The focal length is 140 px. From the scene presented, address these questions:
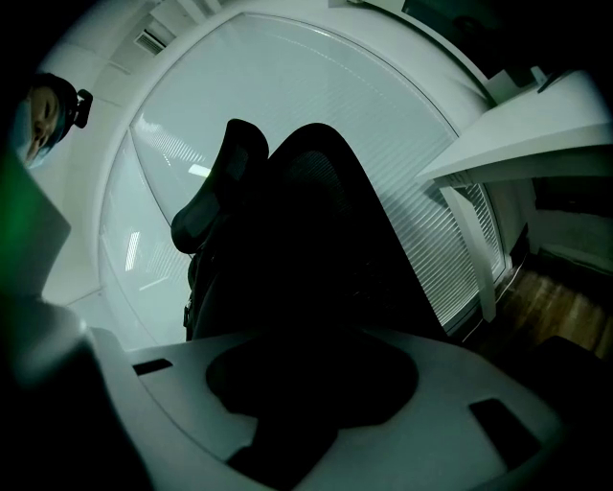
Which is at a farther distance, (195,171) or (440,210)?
(195,171)

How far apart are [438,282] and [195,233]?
2.752 ft

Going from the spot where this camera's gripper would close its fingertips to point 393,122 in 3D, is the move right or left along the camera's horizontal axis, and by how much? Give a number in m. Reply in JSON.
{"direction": "right", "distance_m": 0.297}

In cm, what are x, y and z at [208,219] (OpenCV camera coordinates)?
(-25.4, -6.8, 32.2)

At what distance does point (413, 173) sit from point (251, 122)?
1.957 feet

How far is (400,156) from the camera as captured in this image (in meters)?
0.388

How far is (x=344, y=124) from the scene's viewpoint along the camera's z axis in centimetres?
38.9

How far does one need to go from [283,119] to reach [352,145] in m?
0.257

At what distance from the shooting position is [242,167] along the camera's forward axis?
0.869 feet

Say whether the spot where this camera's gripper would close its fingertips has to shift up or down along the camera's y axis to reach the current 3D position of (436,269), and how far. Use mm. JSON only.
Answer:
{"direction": "down", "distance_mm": 39}

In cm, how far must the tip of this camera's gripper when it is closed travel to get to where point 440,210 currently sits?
58.8

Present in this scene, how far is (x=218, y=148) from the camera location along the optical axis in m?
0.440

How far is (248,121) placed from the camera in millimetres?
412

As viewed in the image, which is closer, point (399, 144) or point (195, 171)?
point (399, 144)

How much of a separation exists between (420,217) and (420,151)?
23.1cm

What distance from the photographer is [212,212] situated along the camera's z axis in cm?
32.1

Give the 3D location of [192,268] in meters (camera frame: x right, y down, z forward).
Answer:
(-0.314, 0.060, 0.331)

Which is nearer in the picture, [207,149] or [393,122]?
[393,122]

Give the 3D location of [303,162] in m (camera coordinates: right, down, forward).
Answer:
(-0.009, -0.148, 0.235)

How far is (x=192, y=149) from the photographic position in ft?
1.463

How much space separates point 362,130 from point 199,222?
22.27 inches

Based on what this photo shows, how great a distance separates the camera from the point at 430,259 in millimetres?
439

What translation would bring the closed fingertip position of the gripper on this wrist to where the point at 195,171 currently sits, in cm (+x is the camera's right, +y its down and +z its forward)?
(-45.0, -35.7, 35.6)

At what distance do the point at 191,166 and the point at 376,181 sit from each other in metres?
0.721

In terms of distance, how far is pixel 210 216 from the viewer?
32.1 centimetres
